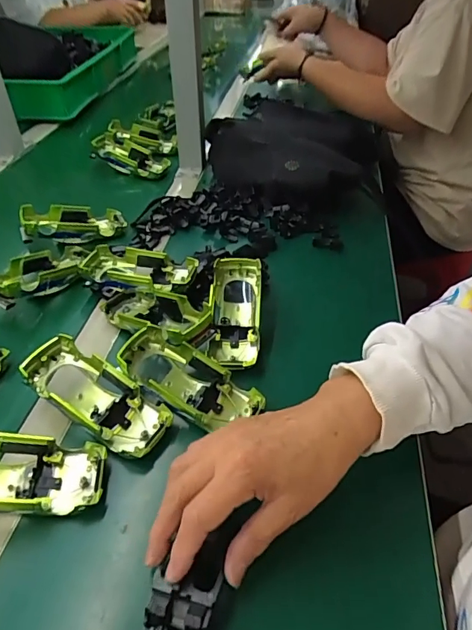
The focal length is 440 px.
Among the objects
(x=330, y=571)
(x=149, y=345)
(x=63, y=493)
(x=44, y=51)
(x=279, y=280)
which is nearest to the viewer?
(x=330, y=571)

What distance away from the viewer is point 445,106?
2.895 ft

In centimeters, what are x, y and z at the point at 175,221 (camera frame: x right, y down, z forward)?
(-8.5, -13.1, 62.5)

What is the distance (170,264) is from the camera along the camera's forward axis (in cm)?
52.5

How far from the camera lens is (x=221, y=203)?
63.5 centimetres

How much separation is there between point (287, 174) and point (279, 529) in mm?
483

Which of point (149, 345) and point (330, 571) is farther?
point (149, 345)

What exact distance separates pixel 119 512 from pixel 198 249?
0.35 metres

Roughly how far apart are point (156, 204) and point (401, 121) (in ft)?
2.12

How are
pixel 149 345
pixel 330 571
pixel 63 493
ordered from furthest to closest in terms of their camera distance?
1. pixel 149 345
2. pixel 63 493
3. pixel 330 571

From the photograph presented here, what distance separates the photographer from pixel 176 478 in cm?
29.6

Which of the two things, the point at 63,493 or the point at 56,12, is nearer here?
the point at 63,493

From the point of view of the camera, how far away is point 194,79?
685mm

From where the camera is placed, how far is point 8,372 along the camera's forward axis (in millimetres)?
440

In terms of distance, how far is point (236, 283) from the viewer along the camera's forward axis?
20.16 inches

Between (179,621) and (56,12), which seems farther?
(56,12)

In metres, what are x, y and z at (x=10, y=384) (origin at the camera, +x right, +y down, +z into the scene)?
(-0.222, 0.068, 0.435)

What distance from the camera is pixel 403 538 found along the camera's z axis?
31.8 centimetres

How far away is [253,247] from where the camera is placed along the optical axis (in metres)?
0.57

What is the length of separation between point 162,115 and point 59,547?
856 millimetres

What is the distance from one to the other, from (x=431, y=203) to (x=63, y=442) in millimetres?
930

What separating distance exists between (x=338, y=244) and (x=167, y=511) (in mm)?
423

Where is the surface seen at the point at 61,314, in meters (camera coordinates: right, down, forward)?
(-0.212, 0.000, 0.537)
